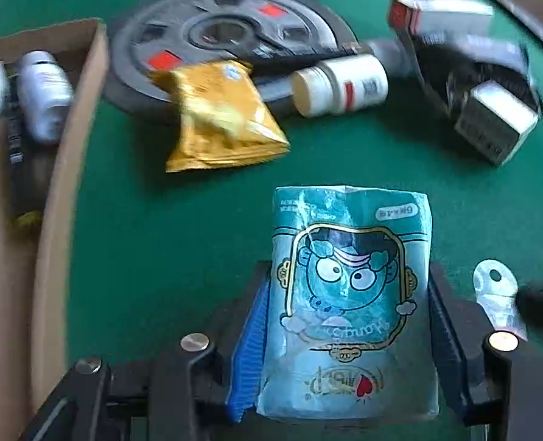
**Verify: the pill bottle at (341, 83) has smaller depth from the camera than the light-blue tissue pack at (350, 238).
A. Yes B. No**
B

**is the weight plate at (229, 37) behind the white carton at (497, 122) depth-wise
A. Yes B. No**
A

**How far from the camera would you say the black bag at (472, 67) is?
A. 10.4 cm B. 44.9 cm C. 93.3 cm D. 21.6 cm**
D

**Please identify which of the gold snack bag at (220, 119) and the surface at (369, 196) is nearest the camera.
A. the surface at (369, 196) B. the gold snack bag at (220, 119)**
A

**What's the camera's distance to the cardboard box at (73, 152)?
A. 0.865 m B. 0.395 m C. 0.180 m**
C

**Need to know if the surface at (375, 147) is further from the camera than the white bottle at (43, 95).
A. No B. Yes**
B

